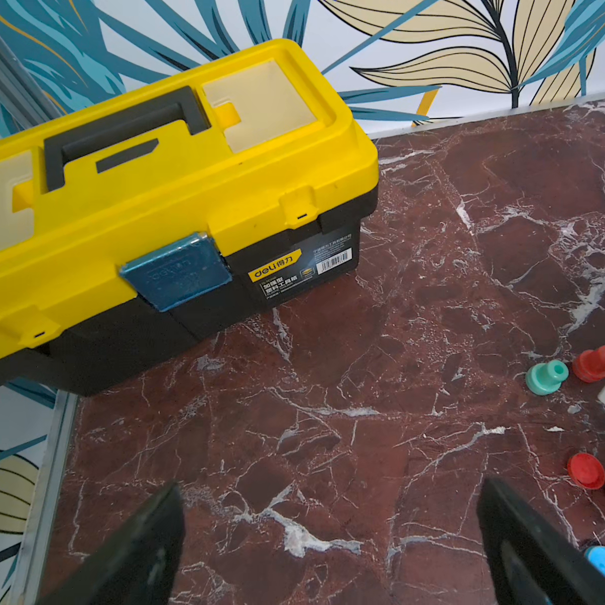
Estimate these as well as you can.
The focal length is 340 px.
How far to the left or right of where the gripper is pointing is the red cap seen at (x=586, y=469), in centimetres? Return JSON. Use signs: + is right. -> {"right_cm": 22.1}
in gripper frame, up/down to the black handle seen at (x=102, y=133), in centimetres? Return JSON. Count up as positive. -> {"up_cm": 7.8}
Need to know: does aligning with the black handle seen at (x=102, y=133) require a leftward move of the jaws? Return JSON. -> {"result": true}
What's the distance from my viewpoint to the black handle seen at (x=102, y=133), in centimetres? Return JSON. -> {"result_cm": 27.6}
